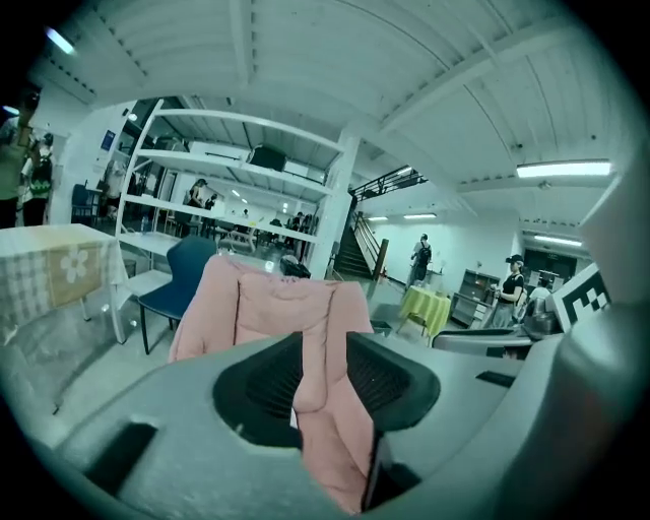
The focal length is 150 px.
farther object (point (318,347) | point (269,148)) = Point (269,148).
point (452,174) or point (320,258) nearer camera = Point (320,258).
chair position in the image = (273,306)
